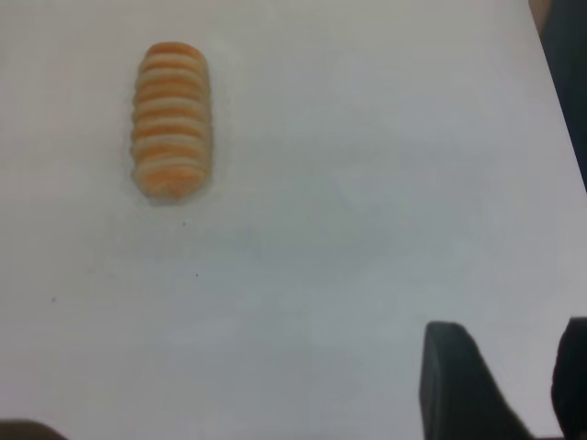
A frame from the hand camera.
1. Where along the depth axis is point 276,52, counting from the camera in m? Round it. Just the number.
0.53
2. Work out whether point 260,136 or point 273,399 is the more distant one.
point 260,136
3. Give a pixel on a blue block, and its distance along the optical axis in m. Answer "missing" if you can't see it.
missing
4. Estimate the camera's range to the bread. Measure in m. Round it. Just the number. Answer "missing" if you can't see it.
0.44
